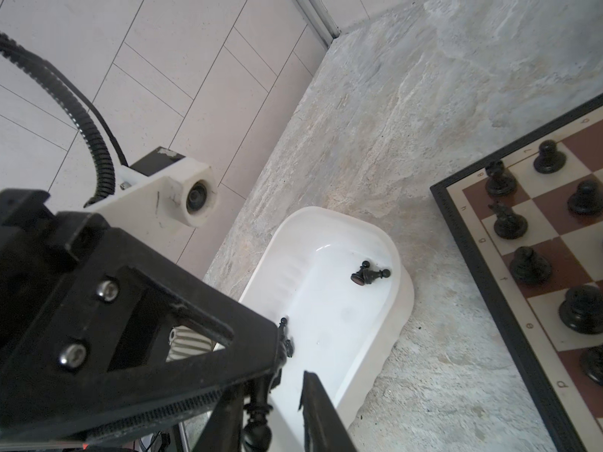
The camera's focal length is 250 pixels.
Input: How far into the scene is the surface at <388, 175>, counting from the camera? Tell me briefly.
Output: In camera coordinates, the surface at <388, 175> has a depth of 12.7 inches.
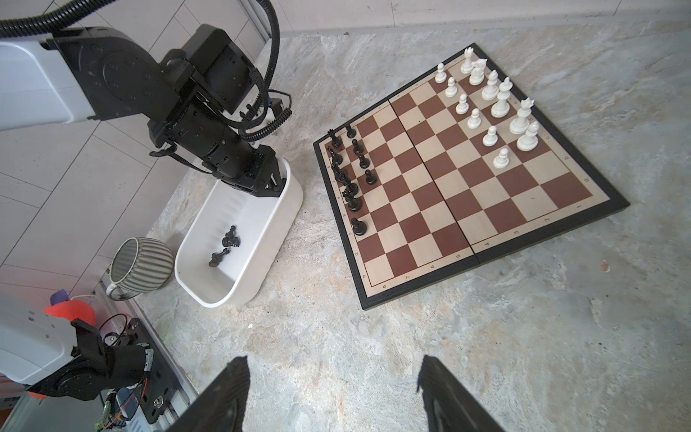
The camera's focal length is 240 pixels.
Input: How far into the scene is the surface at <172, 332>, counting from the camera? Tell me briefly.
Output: In camera coordinates, the surface at <172, 332> has a depth of 18.1 inches.
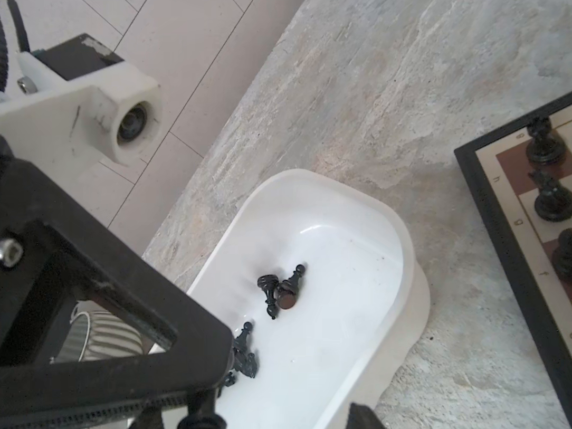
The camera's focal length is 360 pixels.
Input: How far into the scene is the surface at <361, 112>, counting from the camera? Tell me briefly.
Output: In camera coordinates, the surface at <361, 112> has a depth of 14.4 inches.
